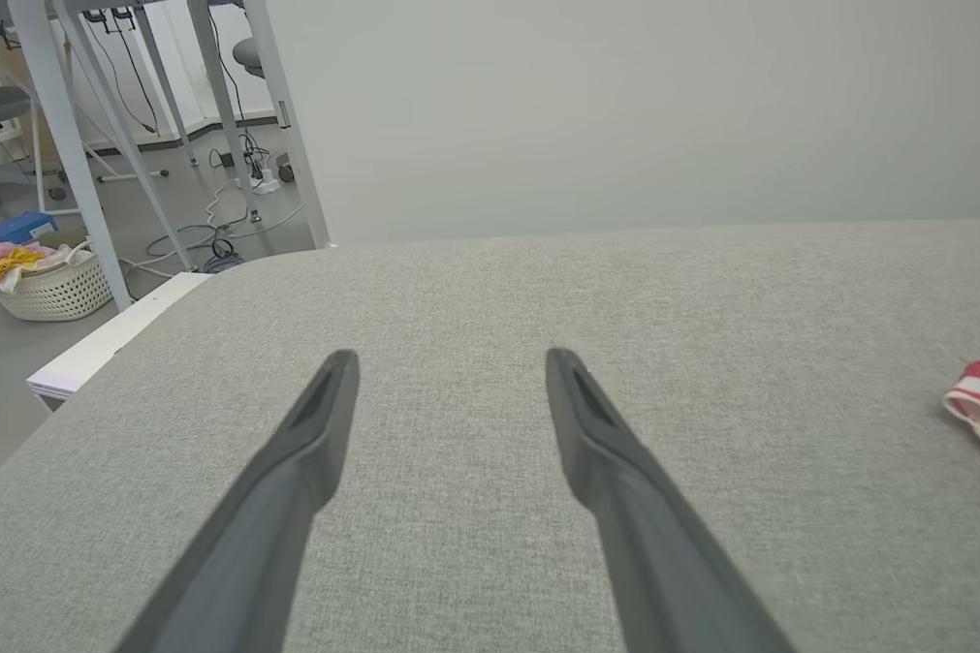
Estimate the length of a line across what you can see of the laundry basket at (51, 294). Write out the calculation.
Physical size ~ 13.5 cm
Edge pixels: (45, 271), (59, 320)
Size in pixels = sqrt((59 - 45)**2 + (320 - 271)**2) = 51 px
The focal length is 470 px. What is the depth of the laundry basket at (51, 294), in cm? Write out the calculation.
Depth = focal length * physical size / size in pixels = 470 * 13.5 / 51 = 124.4 cm
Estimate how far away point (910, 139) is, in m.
0.514
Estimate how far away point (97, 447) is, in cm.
28.4
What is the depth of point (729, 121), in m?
0.545
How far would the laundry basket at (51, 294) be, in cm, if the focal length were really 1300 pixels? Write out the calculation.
Depth = focal length * physical size / size in pixels = 1300 * 13.5 / 51 = 344.1 cm
